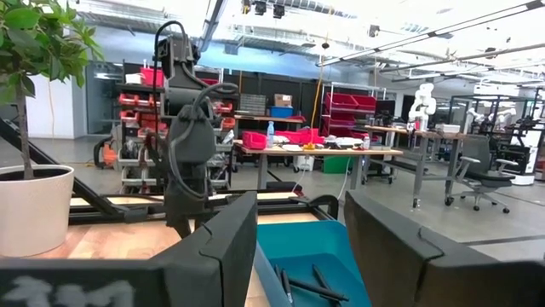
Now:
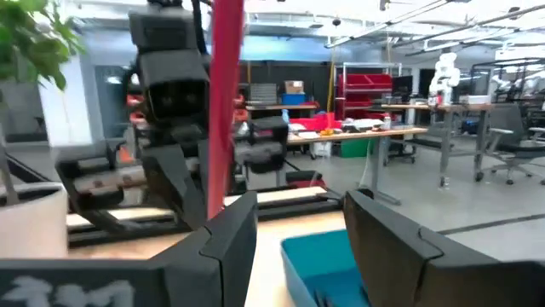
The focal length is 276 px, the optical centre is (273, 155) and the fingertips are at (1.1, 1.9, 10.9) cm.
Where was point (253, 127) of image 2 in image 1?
[239, 135]
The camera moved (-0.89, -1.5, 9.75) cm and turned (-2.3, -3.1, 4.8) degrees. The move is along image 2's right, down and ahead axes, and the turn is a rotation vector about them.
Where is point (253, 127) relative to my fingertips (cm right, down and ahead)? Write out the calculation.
Same point in image 1: (239, 135)
Lens distortion: small
Corrected for the turn = (239, 135) rotated by (2.3, 3.1, -4.8) degrees = (252, 126)
Disparity in x = 252 - 253 = -1 px, too small to triangulate
Estimated depth ≈ 26.0 cm
Right of the camera = (x - centre x) × depth / focal length = (253 - 273) × 26.0 / 276 = -1.9 cm
Down from the camera = (y - centre y) × depth / focal length = (127 - 155) × 26.0 / 276 = -2.6 cm
Offset = (right, down, depth) - fingertips = (-1.9, -2.6, 26.0) - (1.1, 1.9, 10.9) = (-3.0, -4.5, 15.1) cm
Would the fingertips close on that exact spot? no
